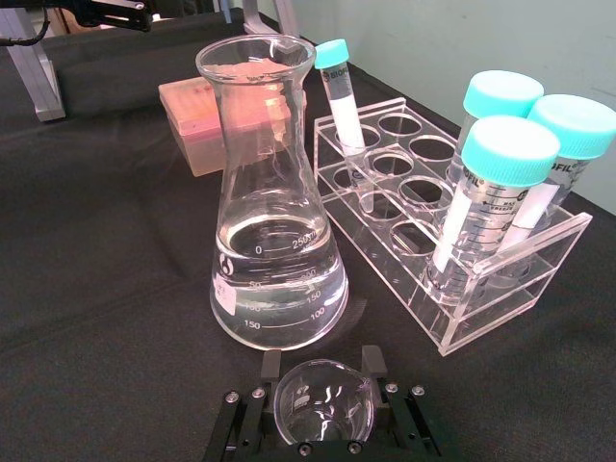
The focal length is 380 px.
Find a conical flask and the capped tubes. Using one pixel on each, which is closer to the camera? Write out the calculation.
Conical flask: at (274, 242), depth ~ 18.0 cm
Capped tubes: at (500, 173), depth ~ 14.6 cm
Comparison: 14.6 < 18.0
Closer to the camera: capped tubes
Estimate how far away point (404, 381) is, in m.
0.205
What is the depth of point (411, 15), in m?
0.748
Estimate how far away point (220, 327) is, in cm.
23.0
